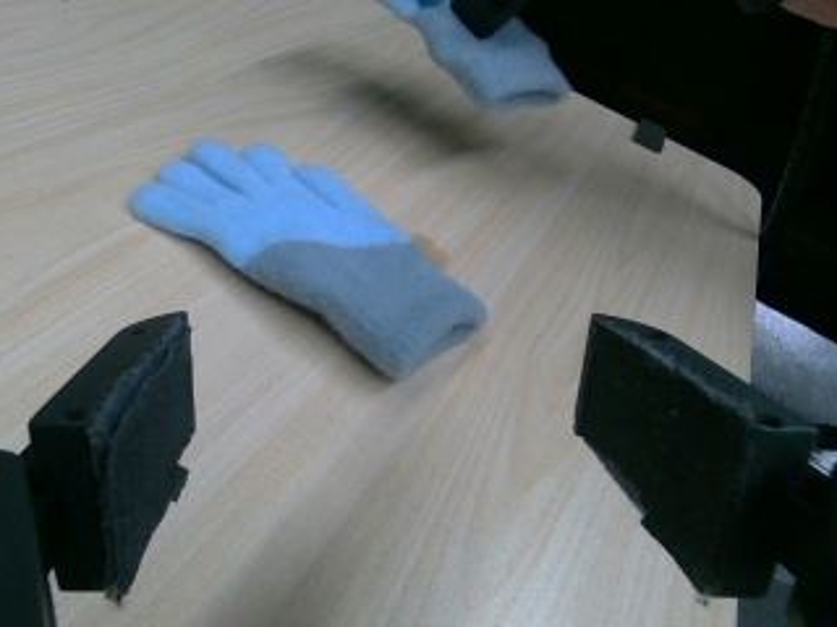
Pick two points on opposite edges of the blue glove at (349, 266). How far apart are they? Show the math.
Real size ≈ 13.2 cm
Endpoints: (183, 161), (464, 339)
Size in the image = √((464 - 183)² + (339 - 161)²) = 333 px
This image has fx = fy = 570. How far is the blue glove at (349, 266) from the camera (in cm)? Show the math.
Depth = focal length × real size / size in the image = 570 × 13.2 / 333 = 22.6 cm
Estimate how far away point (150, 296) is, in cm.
18.6
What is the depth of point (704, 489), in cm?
7.2
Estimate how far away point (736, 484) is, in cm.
6.7
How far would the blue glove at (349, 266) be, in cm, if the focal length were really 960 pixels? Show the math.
Depth = focal length × real size / size in the image = 960 × 13.2 / 333 = 38.1 cm
